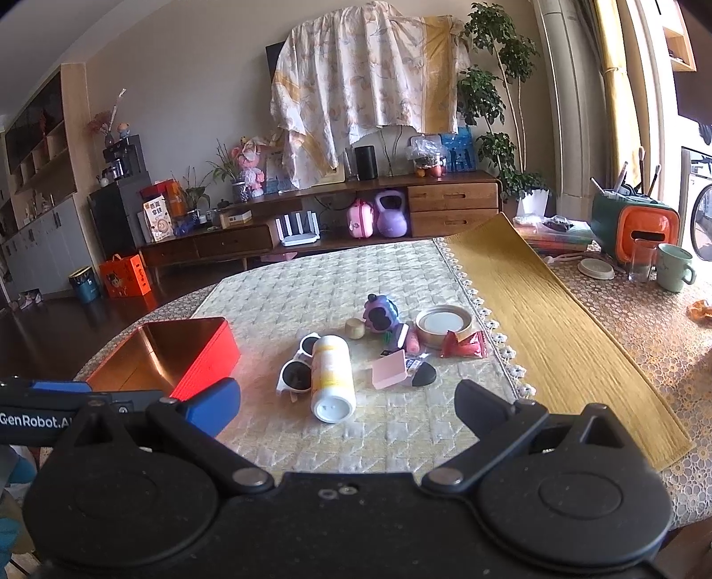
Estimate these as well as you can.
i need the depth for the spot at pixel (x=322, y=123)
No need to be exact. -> about 1.7 m
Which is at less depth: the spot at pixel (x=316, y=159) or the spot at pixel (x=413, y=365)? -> the spot at pixel (x=413, y=365)
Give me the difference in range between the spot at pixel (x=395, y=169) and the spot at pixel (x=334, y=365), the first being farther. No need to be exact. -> about 1.6 m
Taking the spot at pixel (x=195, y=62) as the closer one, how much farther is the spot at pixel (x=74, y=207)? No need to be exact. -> about 0.4 m
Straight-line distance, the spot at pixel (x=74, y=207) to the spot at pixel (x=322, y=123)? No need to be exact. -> about 2.3 m
